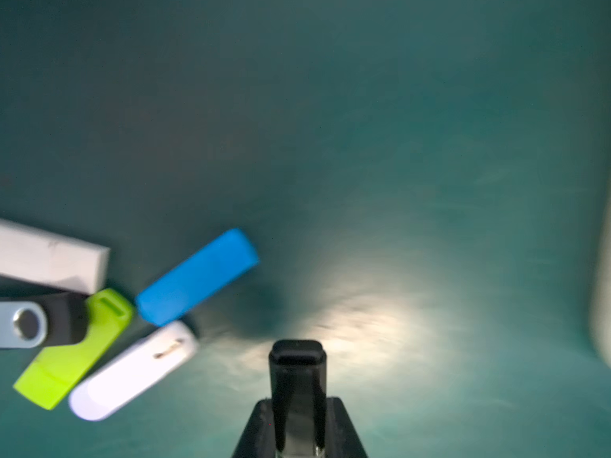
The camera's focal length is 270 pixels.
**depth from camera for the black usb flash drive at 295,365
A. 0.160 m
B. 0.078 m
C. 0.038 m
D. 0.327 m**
B

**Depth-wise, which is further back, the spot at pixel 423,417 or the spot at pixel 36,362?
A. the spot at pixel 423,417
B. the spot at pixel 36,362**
A

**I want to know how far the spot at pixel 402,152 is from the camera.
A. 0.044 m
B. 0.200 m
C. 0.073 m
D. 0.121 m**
D

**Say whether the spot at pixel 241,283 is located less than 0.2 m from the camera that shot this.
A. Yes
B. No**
A

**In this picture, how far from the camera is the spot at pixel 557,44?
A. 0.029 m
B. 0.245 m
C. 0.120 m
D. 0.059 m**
C

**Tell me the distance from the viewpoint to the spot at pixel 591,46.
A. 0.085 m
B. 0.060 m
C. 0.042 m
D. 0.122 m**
D

